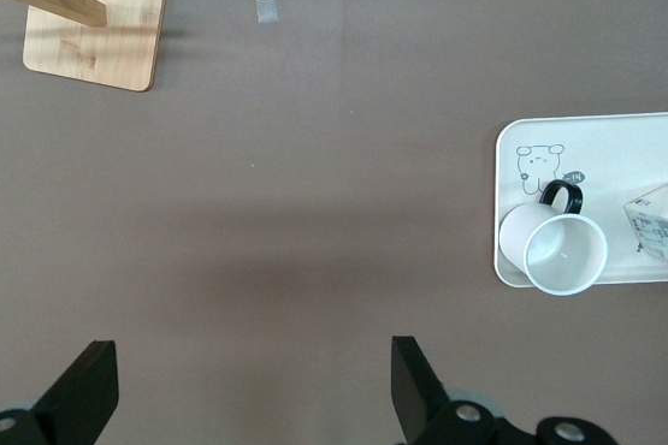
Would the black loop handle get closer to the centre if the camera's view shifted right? yes
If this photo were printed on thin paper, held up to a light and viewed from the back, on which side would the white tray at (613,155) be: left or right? left
